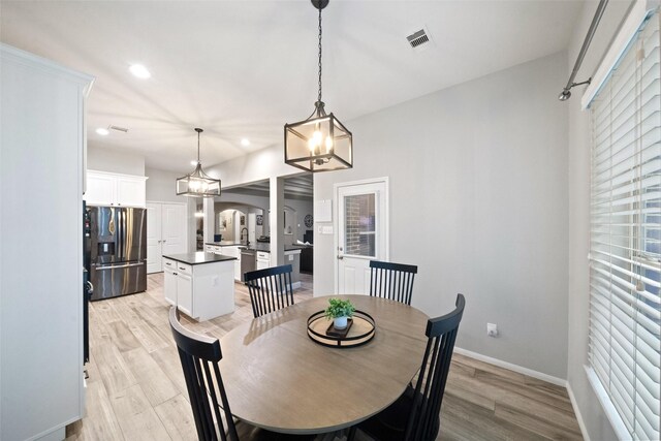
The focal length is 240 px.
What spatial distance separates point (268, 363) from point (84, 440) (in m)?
1.64

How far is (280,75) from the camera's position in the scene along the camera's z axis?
2.56 metres

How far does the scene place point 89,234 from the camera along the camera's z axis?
442 centimetres

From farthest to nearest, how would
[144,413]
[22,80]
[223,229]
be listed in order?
[223,229] > [144,413] > [22,80]

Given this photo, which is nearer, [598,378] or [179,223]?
[598,378]

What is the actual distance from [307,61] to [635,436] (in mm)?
3090

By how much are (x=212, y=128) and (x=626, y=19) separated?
4330 mm

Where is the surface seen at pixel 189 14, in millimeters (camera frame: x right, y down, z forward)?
(-1040, -1516, 1803)

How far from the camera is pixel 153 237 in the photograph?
655 centimetres

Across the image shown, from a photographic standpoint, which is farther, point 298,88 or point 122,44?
point 298,88

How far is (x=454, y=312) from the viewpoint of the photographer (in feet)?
3.29

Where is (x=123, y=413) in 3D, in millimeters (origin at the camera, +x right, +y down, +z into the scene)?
(-1570, 1464, 1853)

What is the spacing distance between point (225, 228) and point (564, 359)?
13.4m

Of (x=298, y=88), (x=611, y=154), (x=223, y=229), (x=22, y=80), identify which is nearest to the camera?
(x=611, y=154)

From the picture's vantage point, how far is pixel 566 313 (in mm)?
2109

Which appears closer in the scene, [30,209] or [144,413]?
[30,209]

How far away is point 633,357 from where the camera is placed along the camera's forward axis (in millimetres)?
1013

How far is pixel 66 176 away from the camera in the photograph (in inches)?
66.0

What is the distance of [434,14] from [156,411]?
143 inches

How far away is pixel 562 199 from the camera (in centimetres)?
213

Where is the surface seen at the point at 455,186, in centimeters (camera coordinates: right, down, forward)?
(137, -37, 268)

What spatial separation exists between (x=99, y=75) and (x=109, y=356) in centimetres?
295

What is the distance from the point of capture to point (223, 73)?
8.25 ft
